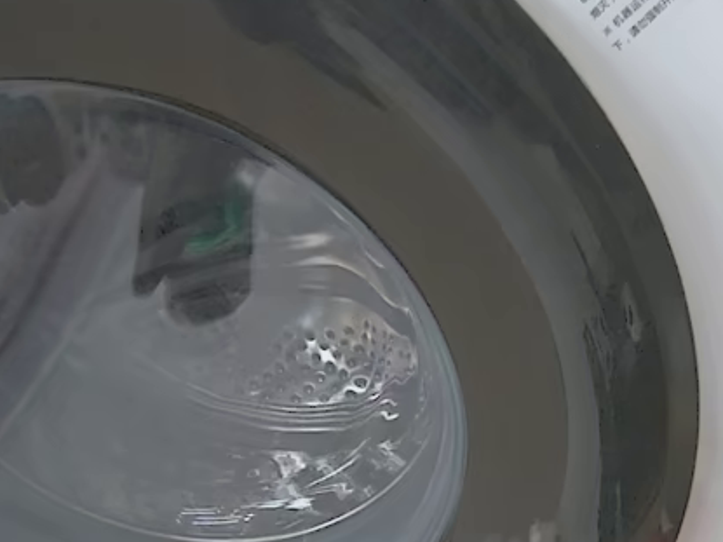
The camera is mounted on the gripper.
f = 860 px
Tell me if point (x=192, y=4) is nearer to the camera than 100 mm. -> no
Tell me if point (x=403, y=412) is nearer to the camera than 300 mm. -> no
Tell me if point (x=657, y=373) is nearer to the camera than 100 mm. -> no
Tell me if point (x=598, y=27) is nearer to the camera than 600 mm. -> yes
